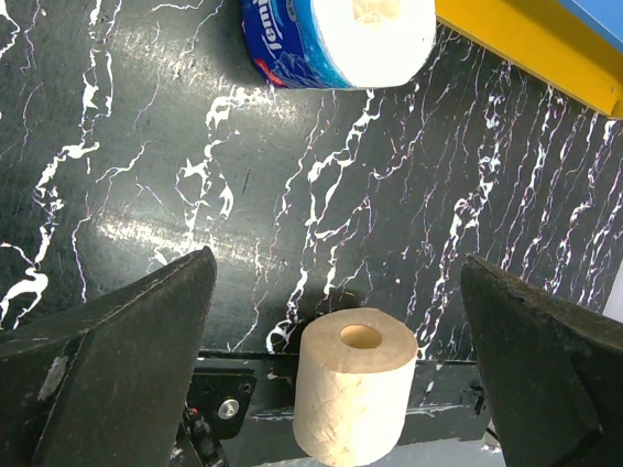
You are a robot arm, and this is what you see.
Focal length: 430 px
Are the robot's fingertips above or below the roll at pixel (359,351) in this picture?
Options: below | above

above

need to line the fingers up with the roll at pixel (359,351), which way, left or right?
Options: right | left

right

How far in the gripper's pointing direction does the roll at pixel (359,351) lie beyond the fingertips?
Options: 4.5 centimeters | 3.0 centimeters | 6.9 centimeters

6.9 centimeters

